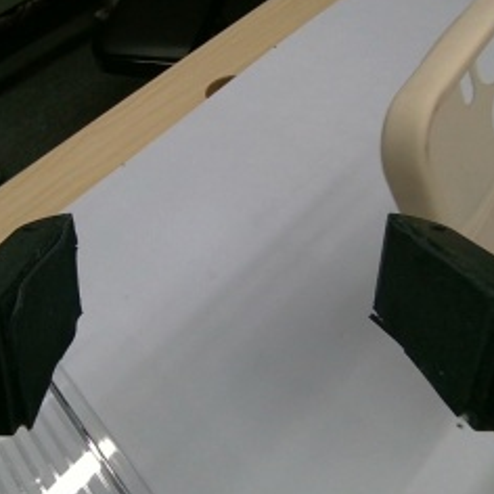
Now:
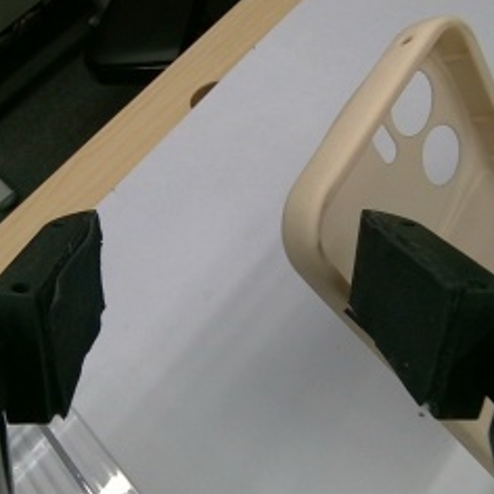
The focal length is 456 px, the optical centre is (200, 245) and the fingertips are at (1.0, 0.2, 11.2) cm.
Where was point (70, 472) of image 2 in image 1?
[70, 421]
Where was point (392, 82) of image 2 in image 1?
[483, 29]
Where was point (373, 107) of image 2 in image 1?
[466, 48]
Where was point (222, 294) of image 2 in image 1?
[228, 273]
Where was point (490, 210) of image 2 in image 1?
out of view
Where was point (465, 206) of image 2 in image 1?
out of view
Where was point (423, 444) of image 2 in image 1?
[422, 422]
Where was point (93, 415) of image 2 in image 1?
[85, 380]
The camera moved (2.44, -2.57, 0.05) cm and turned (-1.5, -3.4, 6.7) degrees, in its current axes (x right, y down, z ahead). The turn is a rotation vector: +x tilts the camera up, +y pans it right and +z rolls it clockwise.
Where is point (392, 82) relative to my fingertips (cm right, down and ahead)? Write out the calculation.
Match in image 1: (483, 29)
Lens distortion: small
Without the rotation = (483, 29) rotated by (1.5, 3.4, -6.7) degrees = (496, -30)
Disparity in y = -30 - 82 = -112 px
Pixels from centre = -30 - 245 = -275 px
Depth = (focal length * move down - pixels from centre * move ahead) / disparity = (456 * (-2.57) - (-275) * 0.05) / (-112) = (-1171.92 - (-13.75)) / (-112) = -1158.17 / (-112) = 10.3 cm
Right of the camera = (x - centre x) * depth / focal length = (392 - 200) * 10.3 / 456 = 4.3 cm
Down from the camera = (y - centre y) * depth / focal length = (82 - 245) * 10.3 / 456 = -3.7 cm
Offset = (right, down, depth) - fingertips = (4.3, -3.7, 10.3) - (1.0, 0.2, 11.2) = (3.3, -3.9, -0.9) cm
Would the fingertips close on that exact spot? no
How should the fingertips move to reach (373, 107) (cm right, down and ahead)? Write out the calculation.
Match in image 1: (466, 48)
Lens distortion: small
Without the rotation = (466, 48) rotated by (1.5, 3.4, -6.7) degrees = (480, -7)
Disparity in y = -7 - 107 = -114 px
Pixels from centre = -7 - 245 = -252 px
Depth = (focal length * move down - pixels from centre * move ahead) / disparity = (456 * (-2.57) - (-252) * 0.05) / (-114) = (-1171.92 - (-12.6)) / (-114) = -1159.32 / (-114) = 10.2 cm
Right of the camera = (x - centre x) * depth / focal length = (373 - 200) * 10.2 / 456 = 3.9 cm
Down from the camera = (y - centre y) * depth / focal length = (107 - 245) * 10.2 / 456 = -3.1 cm
Offset = (right, down, depth) - fingertips = (3.9, -3.1, 10.2) - (1.0, 0.2, 11.2) = (2.9, -3.3, -1.0) cm
Would the fingertips close on that exact spot? no
